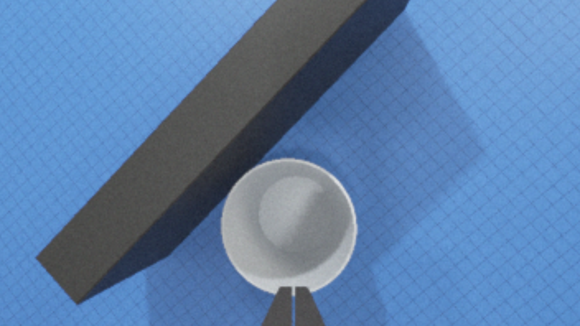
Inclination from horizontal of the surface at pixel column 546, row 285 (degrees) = 0
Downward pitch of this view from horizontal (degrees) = 85
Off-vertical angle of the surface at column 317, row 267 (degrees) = 8
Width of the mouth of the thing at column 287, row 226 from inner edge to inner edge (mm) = 70
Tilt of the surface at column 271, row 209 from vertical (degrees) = 90
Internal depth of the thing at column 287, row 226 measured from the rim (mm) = 63
